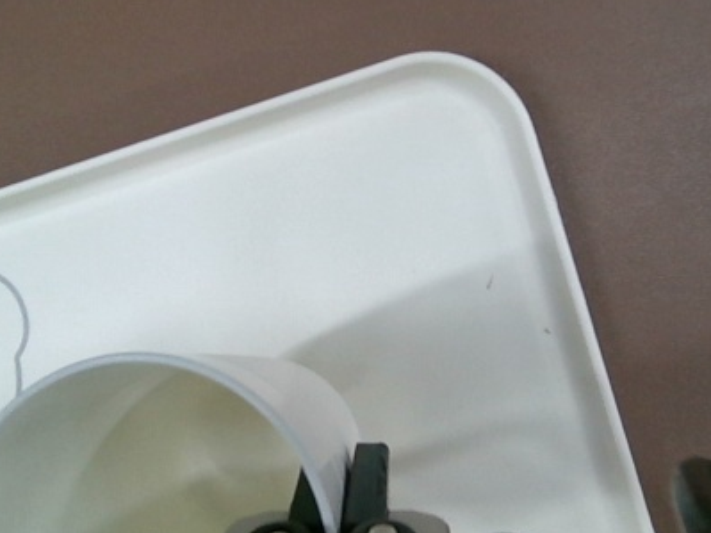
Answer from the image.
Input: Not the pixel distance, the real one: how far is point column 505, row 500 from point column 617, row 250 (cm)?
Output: 8.5
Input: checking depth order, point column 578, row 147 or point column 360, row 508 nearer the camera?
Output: point column 360, row 508
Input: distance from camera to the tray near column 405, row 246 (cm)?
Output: 22.0
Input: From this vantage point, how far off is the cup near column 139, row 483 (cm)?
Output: 18.7
